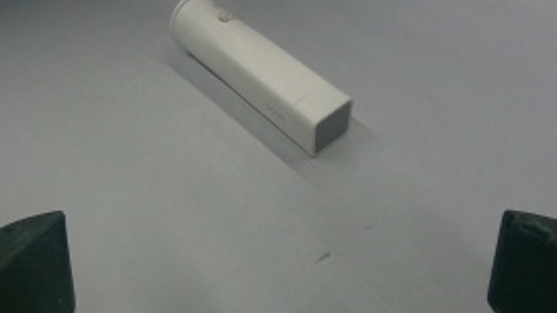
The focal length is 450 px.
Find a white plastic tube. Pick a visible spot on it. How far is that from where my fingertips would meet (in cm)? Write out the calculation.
Where the fingertips would meet: at (275, 225), depth ~ 11.2 cm
White plastic tube: at (293, 97), depth ~ 15.9 cm
Forward = object depth - fingertip depth = 15.9 - 11.2 = 4.7 cm
Right of the fingertips ~ 1.0 cm
Down from the fingertips ~ -4.3 cm
Straight-line distance = sqrt(forward**2 + right**2 + down**2) = sqrt(4.7**2 + 1.0**2 + (-4.3)**2) = 6.4 cm
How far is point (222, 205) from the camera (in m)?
0.163
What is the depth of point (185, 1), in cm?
19.1
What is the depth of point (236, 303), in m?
0.142
